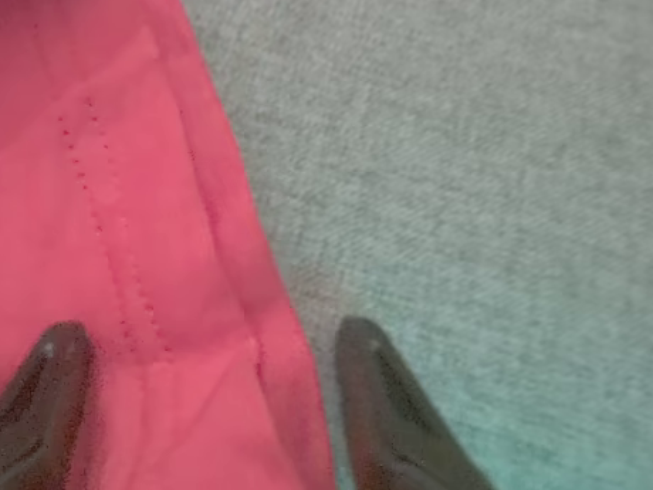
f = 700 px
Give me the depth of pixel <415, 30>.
12.2 cm from the camera.
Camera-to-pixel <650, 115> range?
Its depth is about 12.0 cm.
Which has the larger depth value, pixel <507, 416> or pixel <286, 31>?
Pixel <286, 31> is farther.
